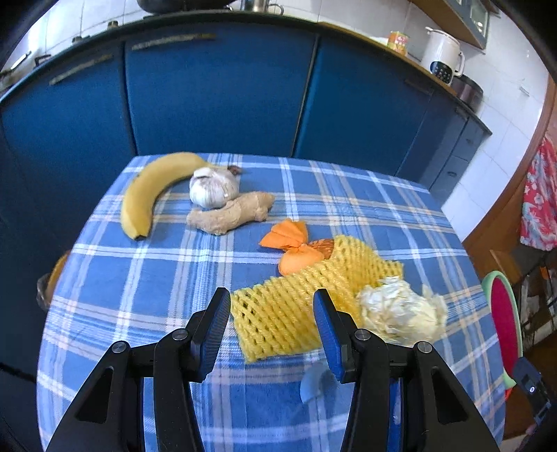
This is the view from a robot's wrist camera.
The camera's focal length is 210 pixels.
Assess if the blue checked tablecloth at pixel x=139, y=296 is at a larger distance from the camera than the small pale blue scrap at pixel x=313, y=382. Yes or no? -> yes
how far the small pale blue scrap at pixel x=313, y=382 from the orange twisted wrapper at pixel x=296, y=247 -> ~0.117 m
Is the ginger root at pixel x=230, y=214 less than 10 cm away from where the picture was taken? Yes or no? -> no
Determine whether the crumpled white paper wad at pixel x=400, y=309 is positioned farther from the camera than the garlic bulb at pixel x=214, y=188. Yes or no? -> no
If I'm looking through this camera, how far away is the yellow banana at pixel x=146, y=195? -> ~0.200 m
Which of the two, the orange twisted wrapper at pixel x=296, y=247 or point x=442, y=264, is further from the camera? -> point x=442, y=264
